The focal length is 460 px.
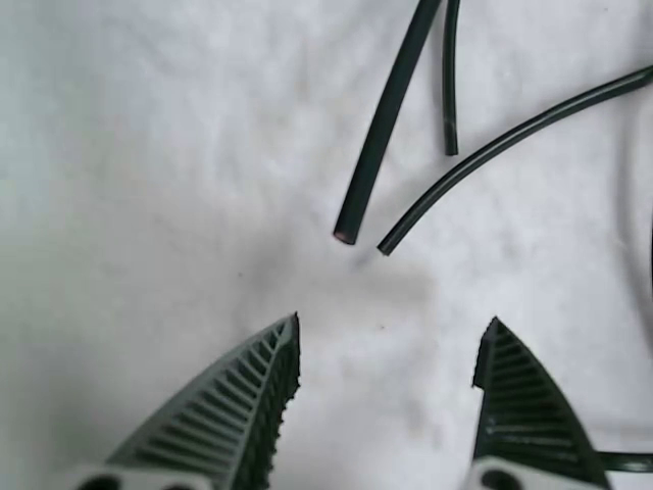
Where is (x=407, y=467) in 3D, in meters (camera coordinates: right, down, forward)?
(0.026, 0.072, 0.149)

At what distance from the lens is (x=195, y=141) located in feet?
0.475

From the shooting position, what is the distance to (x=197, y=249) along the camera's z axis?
5.88 inches

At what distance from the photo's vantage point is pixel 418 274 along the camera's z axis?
14.1 cm

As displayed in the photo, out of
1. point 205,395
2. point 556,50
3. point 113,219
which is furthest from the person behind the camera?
point 113,219

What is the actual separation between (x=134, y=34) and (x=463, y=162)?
0.107 metres

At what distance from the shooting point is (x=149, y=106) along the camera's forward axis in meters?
0.145

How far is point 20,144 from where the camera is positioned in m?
0.153

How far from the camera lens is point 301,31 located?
0.446 ft

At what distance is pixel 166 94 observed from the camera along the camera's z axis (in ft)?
0.472

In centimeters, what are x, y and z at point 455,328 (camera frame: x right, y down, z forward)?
(3.9, 2.6, 14.1)

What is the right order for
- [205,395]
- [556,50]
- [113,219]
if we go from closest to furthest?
[205,395], [556,50], [113,219]

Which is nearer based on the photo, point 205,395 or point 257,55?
point 205,395

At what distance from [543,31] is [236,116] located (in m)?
0.091

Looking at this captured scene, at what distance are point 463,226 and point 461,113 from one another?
0.032 meters

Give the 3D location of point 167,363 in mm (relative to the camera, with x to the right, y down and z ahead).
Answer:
(-54, 40, 156)

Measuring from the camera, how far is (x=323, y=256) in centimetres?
14.4

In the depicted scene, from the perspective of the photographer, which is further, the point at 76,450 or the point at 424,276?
the point at 76,450

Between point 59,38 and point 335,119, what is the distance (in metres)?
0.092

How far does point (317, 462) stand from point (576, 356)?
0.289ft

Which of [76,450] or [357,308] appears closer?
[357,308]

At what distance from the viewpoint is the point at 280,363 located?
0.343 ft

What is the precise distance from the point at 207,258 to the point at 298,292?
0.032 m
